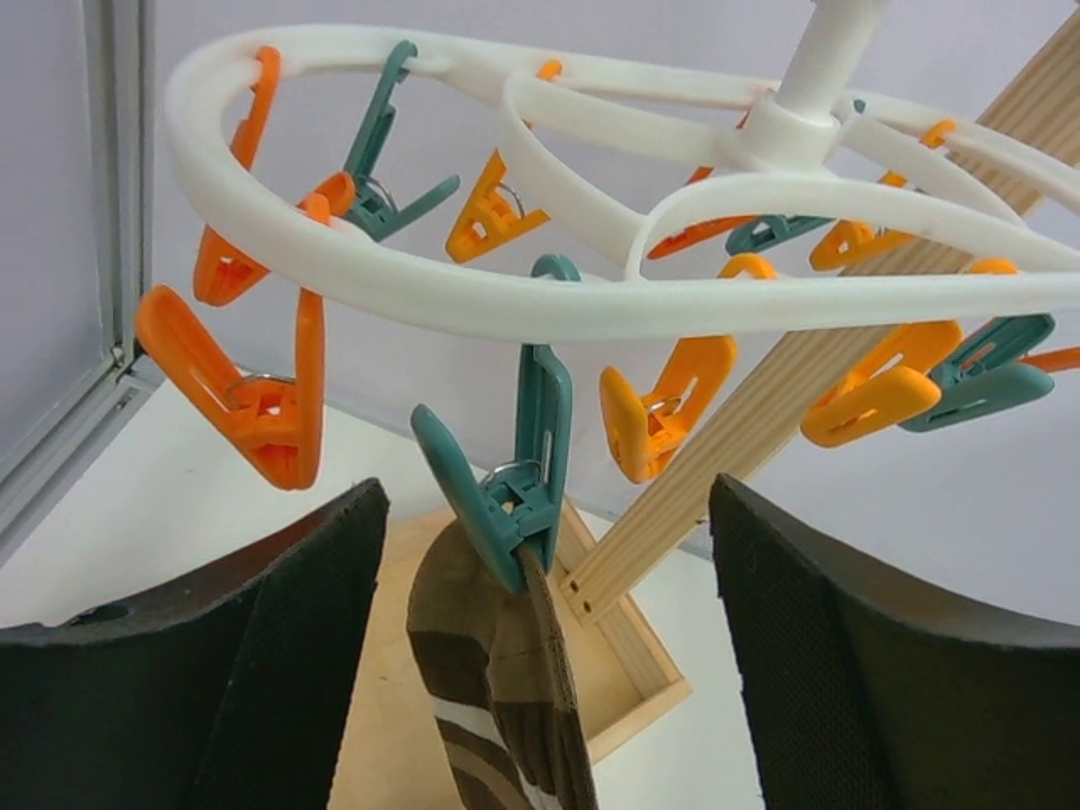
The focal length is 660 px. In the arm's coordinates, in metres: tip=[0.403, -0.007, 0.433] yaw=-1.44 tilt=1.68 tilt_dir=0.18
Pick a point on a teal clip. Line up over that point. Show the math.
Teal clip: pixel (512, 518)
Where the gripper would land: (542, 489)
Error right in the image ≈ -0.005 m
Error up in the image ≈ -0.004 m
Image right, in the arm's axes = (cos(yaw), sin(yaw)) = (cos(-1.44), sin(-1.44)) = (0.130, -0.991)
Image up, in the arm's axes = (-sin(yaw), cos(yaw)) = (0.991, 0.130)
Move = error right × image right + error up × image up = -0.005 × (0.130, -0.991) + (-0.004) × (0.991, 0.130) = (-0.005, 0.004) m
Target = tip + move = (0.403, -0.007) + (-0.005, 0.004) = (0.398, -0.003) m
Distance to move = √((-0.005)² + 0.004²) = 0.006 m
Lined up before the move (within 0.02 m)? 0.006 < 0.02, so yes
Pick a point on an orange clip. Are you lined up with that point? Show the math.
Orange clip: pixel (267, 414)
Where the gripper would land: (542, 489)
Error right in the image ≈ -0.064 m
Error up in the image ≈ 0.022 m
Image right, in the arm's axes = (cos(yaw), sin(yaw)) = (cos(-1.44), sin(-1.44)) = (0.130, -0.991)
Image up, in the arm's axes = (-sin(yaw), cos(yaw)) = (0.991, 0.130)
Move = error right × image right + error up × image up = -0.064 × (0.130, -0.991) + 0.022 × (0.991, 0.130) = (0.013, 0.066) m
Target = tip + move = (0.403, -0.007) + (0.013, 0.066) = (0.416, 0.059) m
Distance to move = √(0.013² + 0.066²) = 0.067 m
Lined up (within 0.02 m)? 0.067 ≥ 0.02, so no
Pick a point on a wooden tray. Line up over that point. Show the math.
Wooden tray: pixel (392, 766)
Where the gripper would land: (542, 489)
Error right in the image ≈ 0.060 m (as if seen from straight overhead; perspective puts the point's pixel left of the landing spot)
Error up in the image ≈ 0.069 m (as if seen from straight overhead; perspective puts the point's pixel below the landing spot)
Image right, in the arm's axes = (cos(yaw), sin(yaw)) = (cos(-1.44), sin(-1.44)) = (0.130, -0.991)
Image up, in the arm's axes = (-sin(yaw), cos(yaw)) = (0.991, 0.130)
Move = error right × image right + error up × image up = 0.060 × (0.130, -0.991) + 0.069 × (0.991, 0.130) = (0.076, -0.050) m
Target = tip + move = (0.403, -0.007) + (0.076, -0.050) = (0.479, -0.057) m
Distance to move = √(0.076² + (-0.050)²) = 0.091 m
Lined up before the move (within 0.02 m)? 0.091 ≥ 0.02, so no
